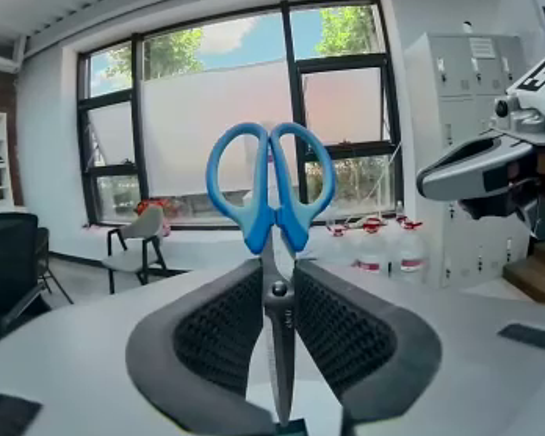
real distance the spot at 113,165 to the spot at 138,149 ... 1.8 feet
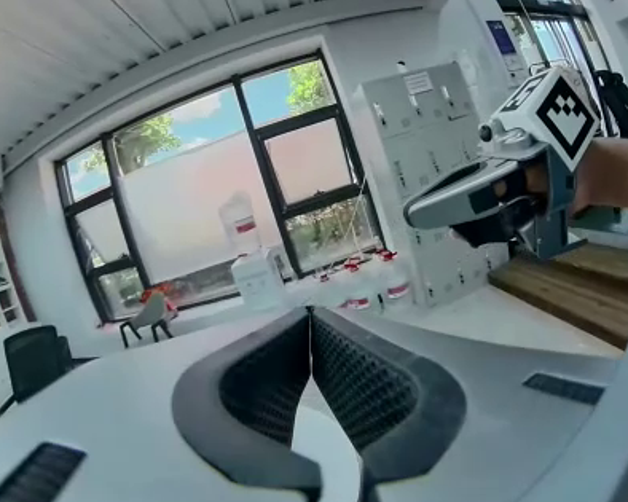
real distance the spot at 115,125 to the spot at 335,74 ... 9.0 feet
